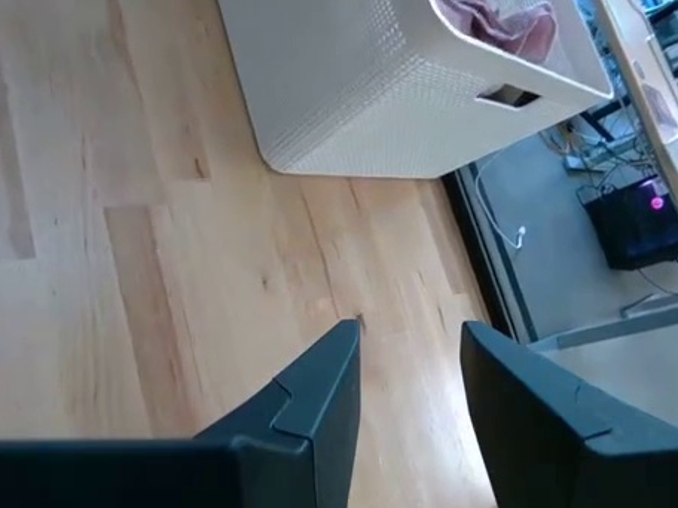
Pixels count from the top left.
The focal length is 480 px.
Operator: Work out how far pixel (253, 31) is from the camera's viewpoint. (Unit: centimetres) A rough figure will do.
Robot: Its depth is about 43 cm.
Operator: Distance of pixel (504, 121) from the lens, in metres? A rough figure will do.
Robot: The depth is 0.45 m.
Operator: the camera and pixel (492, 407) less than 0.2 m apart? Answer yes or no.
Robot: yes
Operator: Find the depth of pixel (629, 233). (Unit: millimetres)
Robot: Its depth is about 2913 mm.
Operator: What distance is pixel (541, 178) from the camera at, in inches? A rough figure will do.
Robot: 111 in, roughly.
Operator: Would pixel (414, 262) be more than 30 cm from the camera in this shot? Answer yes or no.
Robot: yes
